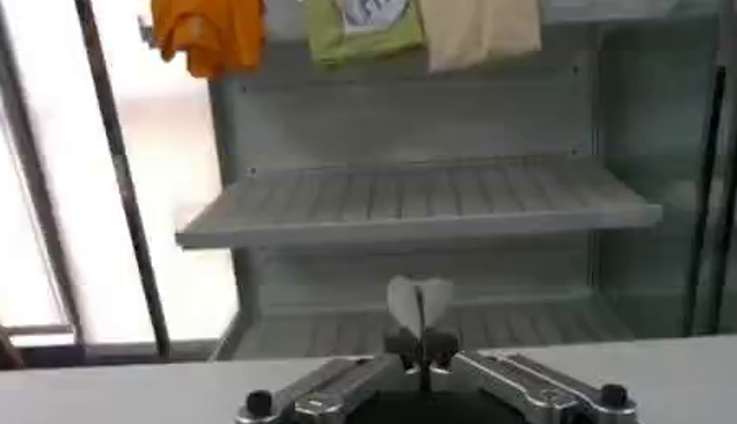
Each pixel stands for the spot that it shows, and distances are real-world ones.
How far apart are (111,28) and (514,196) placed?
3.954 ft

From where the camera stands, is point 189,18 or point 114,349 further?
point 114,349

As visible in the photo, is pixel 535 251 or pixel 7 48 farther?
pixel 7 48

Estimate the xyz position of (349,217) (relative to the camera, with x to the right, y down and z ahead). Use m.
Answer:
(-0.033, 0.012, 1.026)

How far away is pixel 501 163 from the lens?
127.6 cm

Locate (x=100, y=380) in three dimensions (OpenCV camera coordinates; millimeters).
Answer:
(-232, 147, 478)

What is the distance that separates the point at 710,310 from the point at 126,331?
68.27 inches

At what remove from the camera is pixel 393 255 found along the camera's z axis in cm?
139.1

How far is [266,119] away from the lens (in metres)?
1.345

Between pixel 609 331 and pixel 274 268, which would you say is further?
pixel 274 268

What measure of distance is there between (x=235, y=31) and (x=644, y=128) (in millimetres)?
779

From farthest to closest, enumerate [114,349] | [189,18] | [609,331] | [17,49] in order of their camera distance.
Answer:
1. [114,349]
2. [17,49]
3. [609,331]
4. [189,18]

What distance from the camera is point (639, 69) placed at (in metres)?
1.038

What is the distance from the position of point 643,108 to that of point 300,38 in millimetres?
666

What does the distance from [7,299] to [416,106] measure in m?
1.572

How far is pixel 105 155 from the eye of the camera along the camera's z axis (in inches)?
65.84

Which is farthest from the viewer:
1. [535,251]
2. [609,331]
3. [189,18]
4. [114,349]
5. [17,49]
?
[114,349]

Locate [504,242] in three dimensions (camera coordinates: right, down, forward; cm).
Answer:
(34.8, 7.7, 135.3)

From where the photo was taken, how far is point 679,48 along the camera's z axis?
88.2 centimetres

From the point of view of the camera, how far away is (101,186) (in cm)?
170.4

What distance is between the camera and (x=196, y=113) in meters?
1.579

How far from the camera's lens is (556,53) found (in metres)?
1.233

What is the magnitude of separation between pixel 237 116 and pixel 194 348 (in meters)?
0.873
